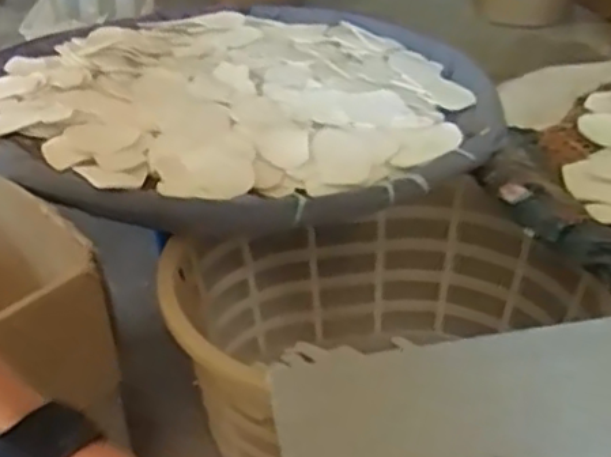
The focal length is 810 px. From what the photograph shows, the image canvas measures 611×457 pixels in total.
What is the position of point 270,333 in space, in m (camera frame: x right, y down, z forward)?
(-0.059, 0.163, 1.277)

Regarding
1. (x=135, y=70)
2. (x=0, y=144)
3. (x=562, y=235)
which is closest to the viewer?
(x=562, y=235)

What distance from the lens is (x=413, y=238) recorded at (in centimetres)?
128.5

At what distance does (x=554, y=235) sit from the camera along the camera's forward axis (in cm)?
102.1

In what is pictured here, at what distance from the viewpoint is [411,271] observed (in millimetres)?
1299

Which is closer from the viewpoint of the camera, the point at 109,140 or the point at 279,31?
the point at 109,140

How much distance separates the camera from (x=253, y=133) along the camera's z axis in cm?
122.7

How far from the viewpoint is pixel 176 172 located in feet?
3.70

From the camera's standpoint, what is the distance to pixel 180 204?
1.02 m

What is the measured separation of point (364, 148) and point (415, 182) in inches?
4.68

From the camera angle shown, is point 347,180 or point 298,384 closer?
point 298,384

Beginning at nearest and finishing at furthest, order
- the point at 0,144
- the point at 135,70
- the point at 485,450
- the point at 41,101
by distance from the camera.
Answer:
1. the point at 485,450
2. the point at 0,144
3. the point at 41,101
4. the point at 135,70

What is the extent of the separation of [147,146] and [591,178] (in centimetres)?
61.3

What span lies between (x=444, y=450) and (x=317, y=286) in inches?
32.72

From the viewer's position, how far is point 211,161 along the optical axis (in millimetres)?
1152

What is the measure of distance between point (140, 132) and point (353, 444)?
2.715 feet

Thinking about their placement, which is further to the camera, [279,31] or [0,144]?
[279,31]

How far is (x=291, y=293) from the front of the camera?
1278 millimetres

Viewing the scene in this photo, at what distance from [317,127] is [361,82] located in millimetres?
174

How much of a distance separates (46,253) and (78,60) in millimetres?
616

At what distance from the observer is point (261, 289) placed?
125.5 cm

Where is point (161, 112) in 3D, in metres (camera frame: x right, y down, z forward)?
(-0.240, -0.194, 1.317)

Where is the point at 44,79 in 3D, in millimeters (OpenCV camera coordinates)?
(-461, -263, 1373)
